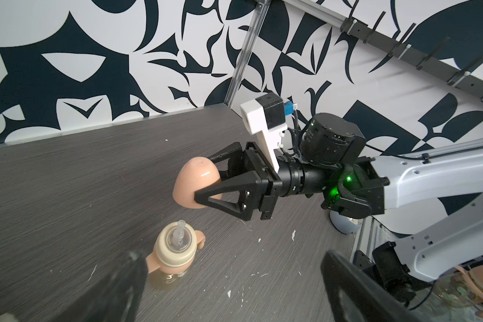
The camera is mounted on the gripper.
Q1. How far left/right must the TCP travel to sit in line with the straw at [180, 226]?
A1. left: 73 mm

Q2. What is the depth gap between the gripper fingertips and the straw at [180, 226], along the approach direction only?
A2. 131 mm

